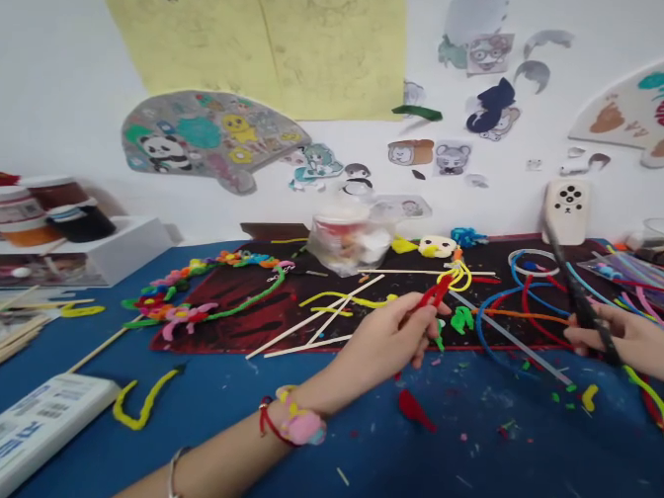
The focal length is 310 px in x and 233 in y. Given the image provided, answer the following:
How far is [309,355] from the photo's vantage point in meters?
0.408

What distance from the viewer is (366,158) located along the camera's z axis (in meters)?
0.547

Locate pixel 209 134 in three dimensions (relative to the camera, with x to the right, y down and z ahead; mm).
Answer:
(-202, -260, 562)

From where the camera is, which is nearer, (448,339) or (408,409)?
(408,409)

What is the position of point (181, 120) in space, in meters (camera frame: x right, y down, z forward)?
(-0.243, -0.286, 0.555)

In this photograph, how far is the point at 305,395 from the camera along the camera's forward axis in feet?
0.808

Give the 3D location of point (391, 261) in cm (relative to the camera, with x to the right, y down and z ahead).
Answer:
(11.1, 3.1, 56.7)

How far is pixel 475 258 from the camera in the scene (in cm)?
54.1

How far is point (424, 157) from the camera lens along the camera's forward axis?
521 millimetres

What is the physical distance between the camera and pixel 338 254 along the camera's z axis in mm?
517

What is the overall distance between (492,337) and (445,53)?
52.8cm

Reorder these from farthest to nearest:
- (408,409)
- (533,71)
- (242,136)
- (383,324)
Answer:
(242,136) → (533,71) → (408,409) → (383,324)

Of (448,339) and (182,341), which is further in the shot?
(182,341)

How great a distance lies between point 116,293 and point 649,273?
0.847 meters

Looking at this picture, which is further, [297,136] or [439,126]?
[297,136]

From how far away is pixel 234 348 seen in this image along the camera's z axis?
43.7 cm

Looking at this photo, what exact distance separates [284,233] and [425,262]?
32.1 centimetres

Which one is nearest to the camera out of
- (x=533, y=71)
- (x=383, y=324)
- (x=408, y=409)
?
(x=383, y=324)

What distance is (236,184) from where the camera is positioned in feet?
2.065

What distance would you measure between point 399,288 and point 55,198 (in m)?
0.601

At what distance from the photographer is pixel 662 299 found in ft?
1.211

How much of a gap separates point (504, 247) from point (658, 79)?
16.92 inches

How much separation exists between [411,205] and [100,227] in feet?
1.794
